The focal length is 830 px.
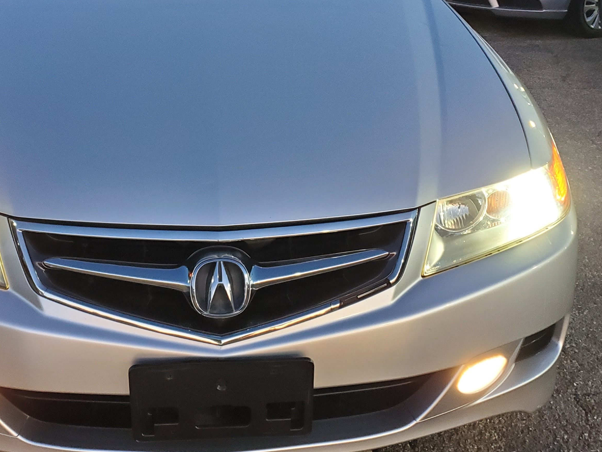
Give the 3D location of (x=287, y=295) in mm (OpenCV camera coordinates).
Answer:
(-28, 137, 1660)

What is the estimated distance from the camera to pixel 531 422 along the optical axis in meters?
2.33

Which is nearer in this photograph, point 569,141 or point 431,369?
point 431,369

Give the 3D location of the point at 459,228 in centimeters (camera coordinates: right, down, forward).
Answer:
(33, 0, 177)

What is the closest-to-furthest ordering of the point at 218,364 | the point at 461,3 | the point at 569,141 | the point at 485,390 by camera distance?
1. the point at 218,364
2. the point at 485,390
3. the point at 569,141
4. the point at 461,3

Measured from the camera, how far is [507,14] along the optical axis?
7180mm

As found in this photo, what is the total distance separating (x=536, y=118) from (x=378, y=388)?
2.59ft

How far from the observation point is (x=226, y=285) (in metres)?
1.59

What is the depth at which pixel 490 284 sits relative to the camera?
1.76 m

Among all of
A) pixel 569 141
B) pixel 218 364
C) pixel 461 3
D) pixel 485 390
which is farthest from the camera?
pixel 461 3

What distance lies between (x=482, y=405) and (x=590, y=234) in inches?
70.2

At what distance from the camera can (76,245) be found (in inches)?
63.7

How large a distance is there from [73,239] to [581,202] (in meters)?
2.74

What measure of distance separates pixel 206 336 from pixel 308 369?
208 millimetres

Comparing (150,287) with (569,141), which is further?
(569,141)

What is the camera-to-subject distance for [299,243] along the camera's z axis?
166cm

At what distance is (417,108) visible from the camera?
6.39ft

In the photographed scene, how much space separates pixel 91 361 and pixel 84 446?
207mm

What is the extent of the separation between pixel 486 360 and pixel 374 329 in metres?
0.33

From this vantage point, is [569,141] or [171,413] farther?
[569,141]

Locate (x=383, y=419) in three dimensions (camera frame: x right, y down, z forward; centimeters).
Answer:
(17, 40, 179)

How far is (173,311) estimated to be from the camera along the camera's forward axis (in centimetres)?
162

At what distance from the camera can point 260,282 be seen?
5.30ft
